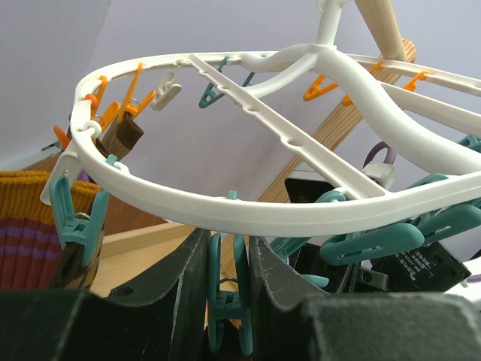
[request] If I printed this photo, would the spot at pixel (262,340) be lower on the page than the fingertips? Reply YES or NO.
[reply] YES
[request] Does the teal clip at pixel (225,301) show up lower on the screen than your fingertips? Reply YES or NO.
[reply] YES
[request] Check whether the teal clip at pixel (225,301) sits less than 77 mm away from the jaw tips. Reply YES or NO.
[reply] YES
